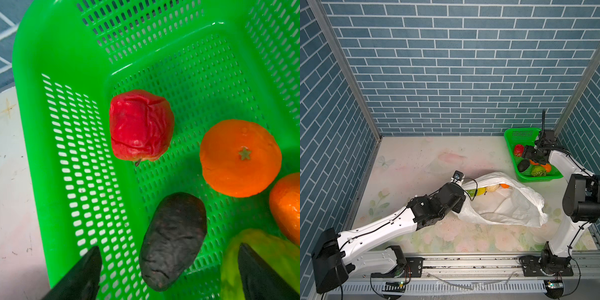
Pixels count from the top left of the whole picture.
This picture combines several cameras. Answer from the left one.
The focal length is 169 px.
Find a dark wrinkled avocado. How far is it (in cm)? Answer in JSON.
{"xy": [172, 238], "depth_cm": 13.3}
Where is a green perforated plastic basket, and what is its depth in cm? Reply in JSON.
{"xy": [32, 124], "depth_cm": 14.3}
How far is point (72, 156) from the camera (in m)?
0.160
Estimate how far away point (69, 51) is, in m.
0.186
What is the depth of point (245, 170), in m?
0.142
